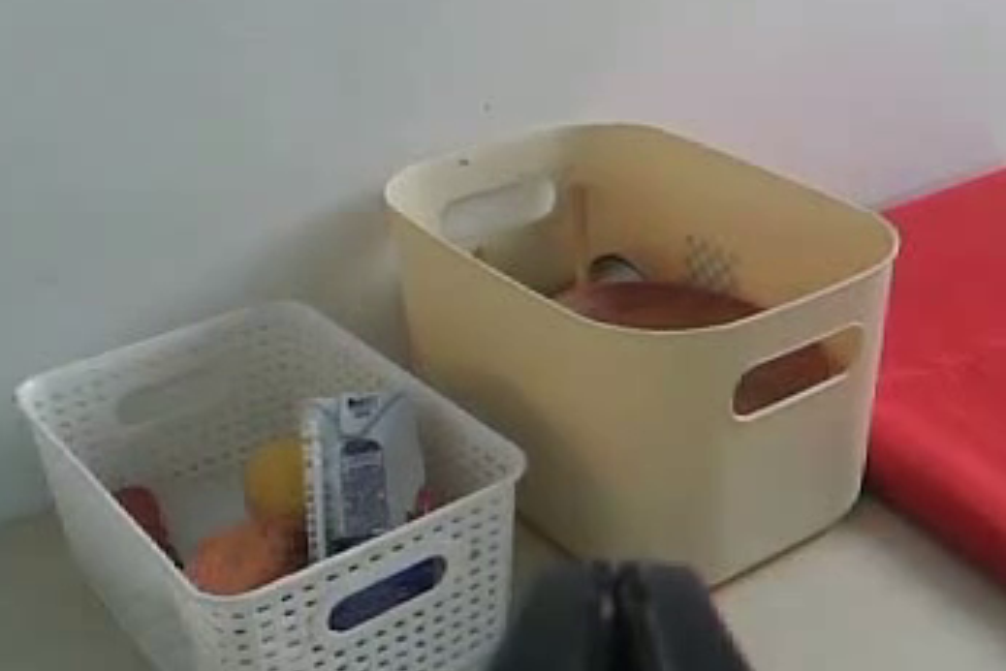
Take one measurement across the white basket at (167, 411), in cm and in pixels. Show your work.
Actual span ≈ 17.4 cm
Edge pixels: (103, 597), (462, 412)
Span in pixels = √((462 - 103)² + (597 - 412)²) = 404 px
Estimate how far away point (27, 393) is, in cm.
64.8
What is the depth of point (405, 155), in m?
0.747
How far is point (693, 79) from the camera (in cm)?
83.1
